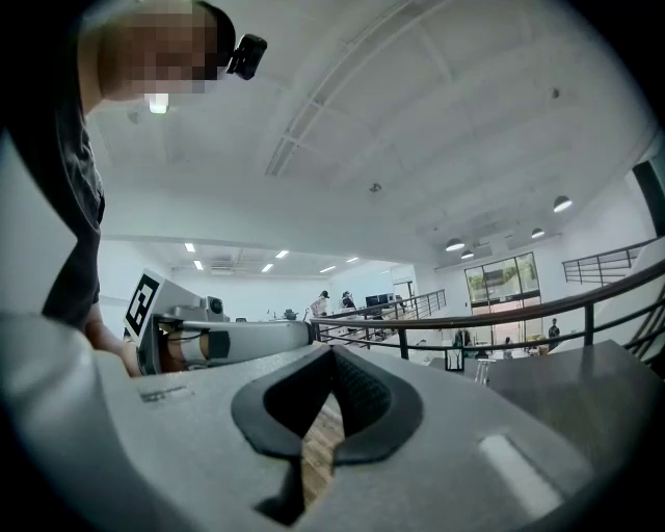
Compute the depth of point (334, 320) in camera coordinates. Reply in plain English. The depth is 1.94 m.
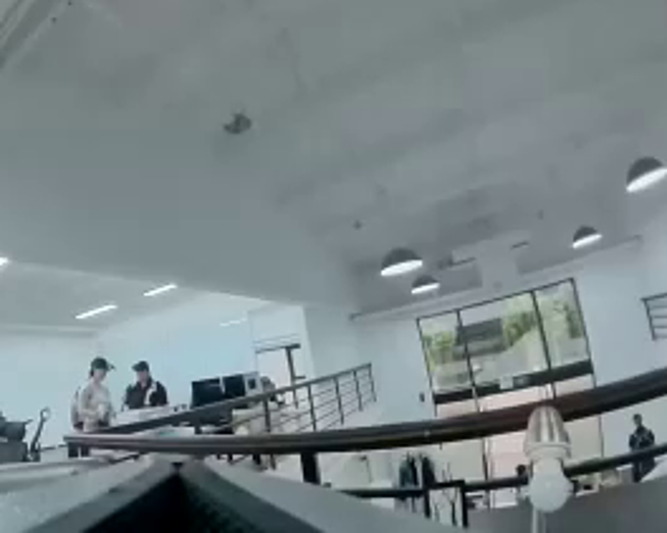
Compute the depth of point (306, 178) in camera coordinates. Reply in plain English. The depth is 4.73 m.
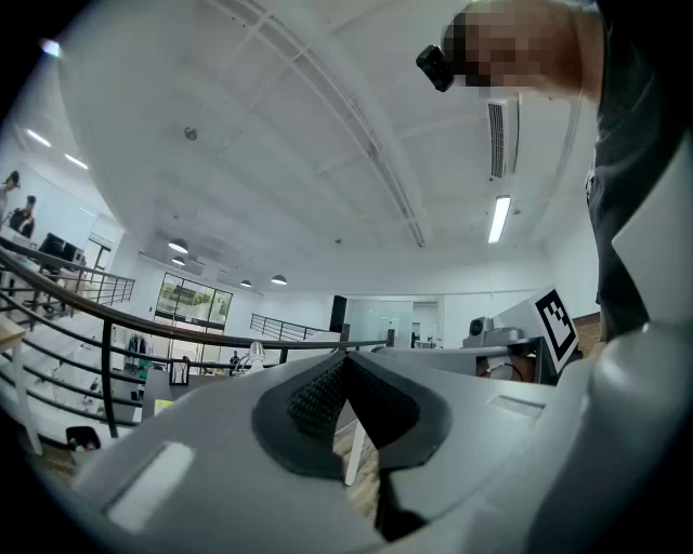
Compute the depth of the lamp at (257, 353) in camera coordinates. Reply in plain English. The depth is 0.46 m.
